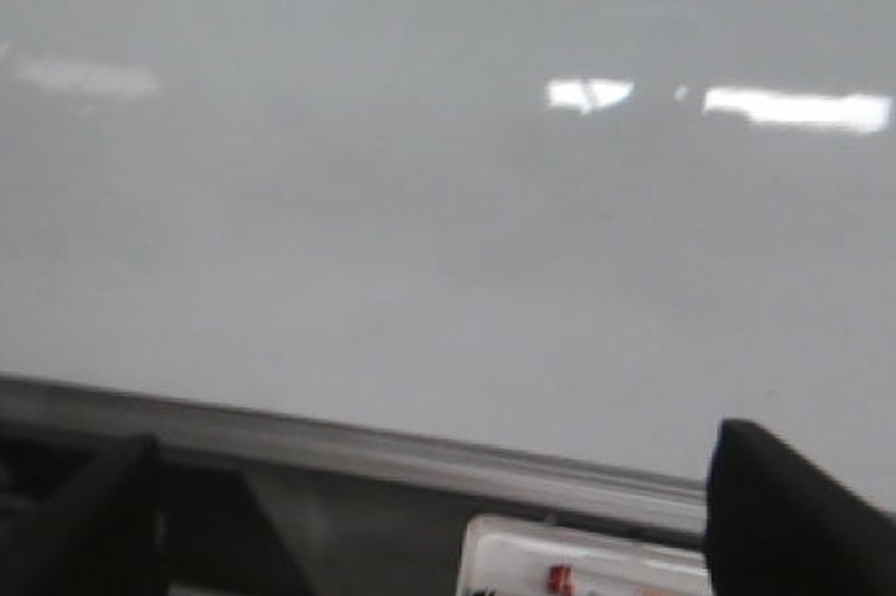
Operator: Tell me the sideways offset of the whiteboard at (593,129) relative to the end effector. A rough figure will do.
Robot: right 0.05 metres
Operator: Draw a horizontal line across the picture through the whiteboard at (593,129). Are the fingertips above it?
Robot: no
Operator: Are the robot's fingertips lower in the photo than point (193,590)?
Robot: no
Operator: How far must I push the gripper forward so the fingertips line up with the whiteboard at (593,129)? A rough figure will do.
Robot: 0.18 metres
